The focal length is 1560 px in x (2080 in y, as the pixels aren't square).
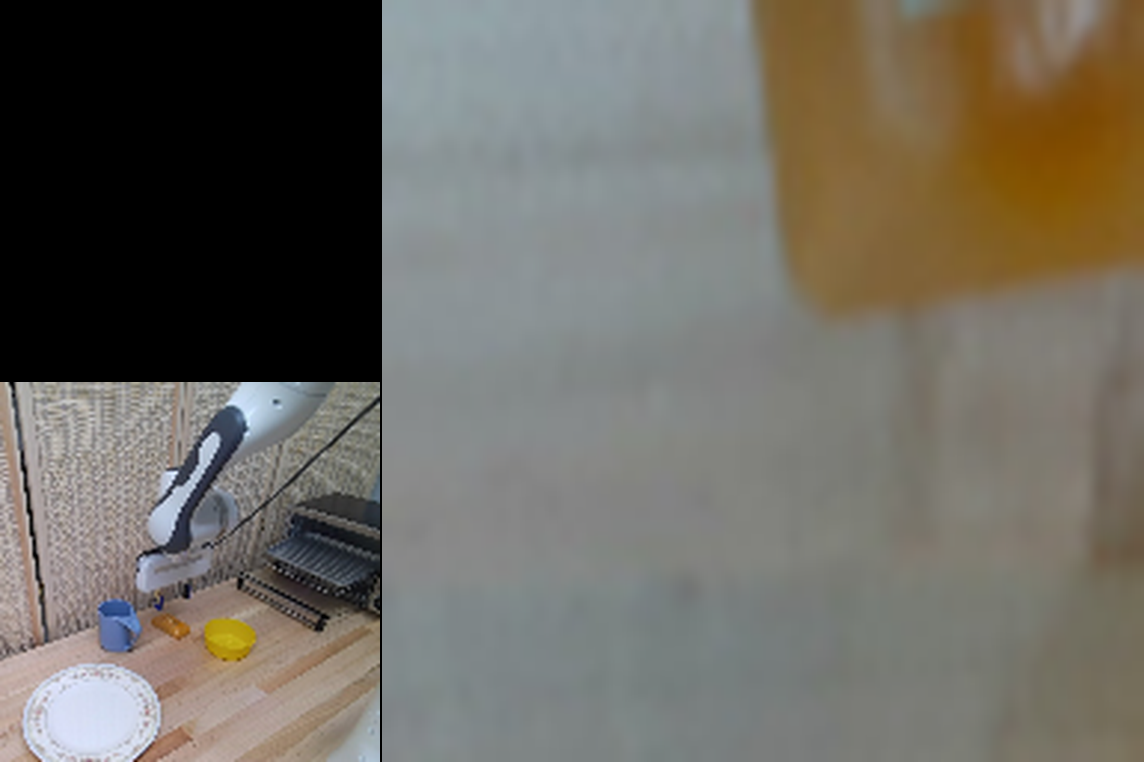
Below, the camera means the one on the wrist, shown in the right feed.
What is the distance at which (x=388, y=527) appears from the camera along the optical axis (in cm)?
16.2

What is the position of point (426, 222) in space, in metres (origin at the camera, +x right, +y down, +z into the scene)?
(-0.031, -0.011, 0.150)

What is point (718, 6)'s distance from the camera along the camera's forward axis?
0.14 meters

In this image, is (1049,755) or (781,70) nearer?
(781,70)

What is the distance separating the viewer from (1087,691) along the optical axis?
16.6 cm

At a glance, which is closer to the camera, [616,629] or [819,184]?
[819,184]

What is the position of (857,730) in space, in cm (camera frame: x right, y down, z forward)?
(1.0, 2.9, 16.9)

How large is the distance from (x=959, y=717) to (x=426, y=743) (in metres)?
0.06

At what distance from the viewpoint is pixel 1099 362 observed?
5.99 inches

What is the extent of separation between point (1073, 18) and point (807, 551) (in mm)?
60

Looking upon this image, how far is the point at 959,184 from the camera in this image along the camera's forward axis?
124 mm

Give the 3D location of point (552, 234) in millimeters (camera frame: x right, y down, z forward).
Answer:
(-19, -10, 150)

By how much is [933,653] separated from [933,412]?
0.87 inches

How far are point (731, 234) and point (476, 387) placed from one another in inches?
1.10

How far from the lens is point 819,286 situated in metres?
0.13

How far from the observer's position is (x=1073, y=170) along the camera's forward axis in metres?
0.12

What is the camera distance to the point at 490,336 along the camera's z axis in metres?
0.15

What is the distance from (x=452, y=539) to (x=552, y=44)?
0.137ft

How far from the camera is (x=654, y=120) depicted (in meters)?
0.14

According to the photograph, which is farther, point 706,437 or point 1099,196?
point 706,437

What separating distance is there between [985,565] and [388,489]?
0.06 meters
